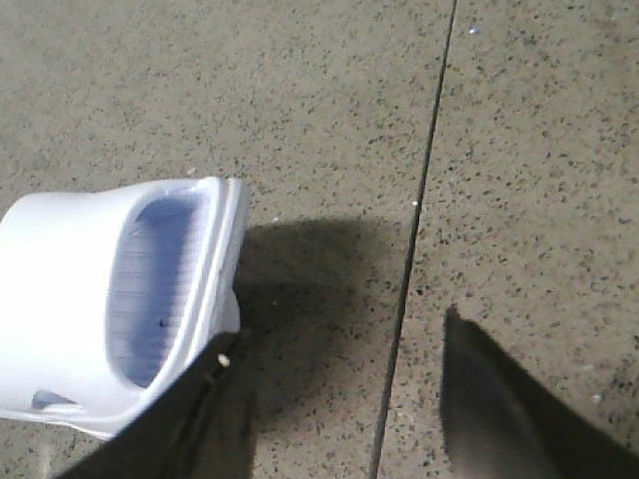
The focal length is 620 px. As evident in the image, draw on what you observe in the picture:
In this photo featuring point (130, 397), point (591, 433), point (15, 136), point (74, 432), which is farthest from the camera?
point (15, 136)

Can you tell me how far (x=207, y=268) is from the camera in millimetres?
212

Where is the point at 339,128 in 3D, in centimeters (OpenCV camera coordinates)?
(1.1, -5.9, 33.0)

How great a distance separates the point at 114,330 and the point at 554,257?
0.17 metres

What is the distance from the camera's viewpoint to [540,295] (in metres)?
0.24

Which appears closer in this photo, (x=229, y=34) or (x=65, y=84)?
(x=229, y=34)

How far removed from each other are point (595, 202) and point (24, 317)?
0.733 feet

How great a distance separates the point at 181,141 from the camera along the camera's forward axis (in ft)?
1.29

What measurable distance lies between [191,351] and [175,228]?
0.06 m

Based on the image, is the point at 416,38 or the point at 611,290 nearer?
the point at 611,290

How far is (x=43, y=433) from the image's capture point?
13.23 inches

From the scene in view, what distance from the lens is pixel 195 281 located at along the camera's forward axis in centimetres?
21.2

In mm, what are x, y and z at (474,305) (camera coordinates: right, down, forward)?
(62, 26, 250)

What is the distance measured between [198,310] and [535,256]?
0.13 metres

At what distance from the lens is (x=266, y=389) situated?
0.28 metres

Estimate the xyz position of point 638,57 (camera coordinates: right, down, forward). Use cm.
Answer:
(13.6, -7.7, 26.2)

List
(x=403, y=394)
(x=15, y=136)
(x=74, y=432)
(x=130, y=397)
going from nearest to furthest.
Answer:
(x=130, y=397) < (x=403, y=394) < (x=74, y=432) < (x=15, y=136)

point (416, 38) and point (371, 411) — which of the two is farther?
point (416, 38)

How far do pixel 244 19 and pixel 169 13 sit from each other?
0.09 metres

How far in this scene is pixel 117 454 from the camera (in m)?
0.08

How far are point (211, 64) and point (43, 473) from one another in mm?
259

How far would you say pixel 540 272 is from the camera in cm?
24.2

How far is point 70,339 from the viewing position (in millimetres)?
229
